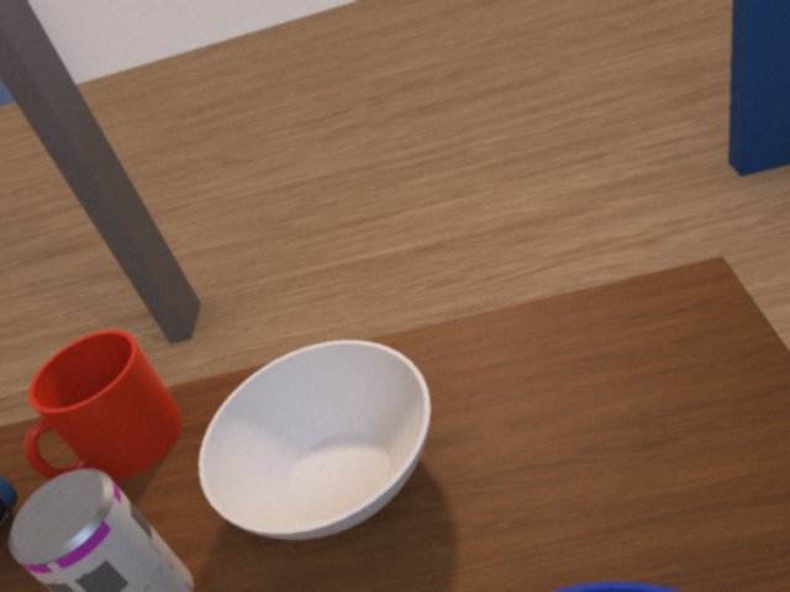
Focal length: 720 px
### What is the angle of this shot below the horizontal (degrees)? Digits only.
38

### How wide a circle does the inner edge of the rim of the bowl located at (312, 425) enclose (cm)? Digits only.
16.5

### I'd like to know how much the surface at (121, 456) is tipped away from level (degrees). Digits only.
87

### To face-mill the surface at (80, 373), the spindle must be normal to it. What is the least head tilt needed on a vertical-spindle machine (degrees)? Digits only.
89

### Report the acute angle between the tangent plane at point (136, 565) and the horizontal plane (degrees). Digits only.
90

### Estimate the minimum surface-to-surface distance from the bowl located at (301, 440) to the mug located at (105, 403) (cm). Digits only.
8.1

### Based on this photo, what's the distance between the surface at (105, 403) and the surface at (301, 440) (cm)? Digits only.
15.6

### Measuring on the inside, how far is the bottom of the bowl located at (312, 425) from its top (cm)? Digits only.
6.0

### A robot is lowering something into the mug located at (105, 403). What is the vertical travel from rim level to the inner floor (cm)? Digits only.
8.7

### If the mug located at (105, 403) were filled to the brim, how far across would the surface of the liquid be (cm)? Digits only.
8.5

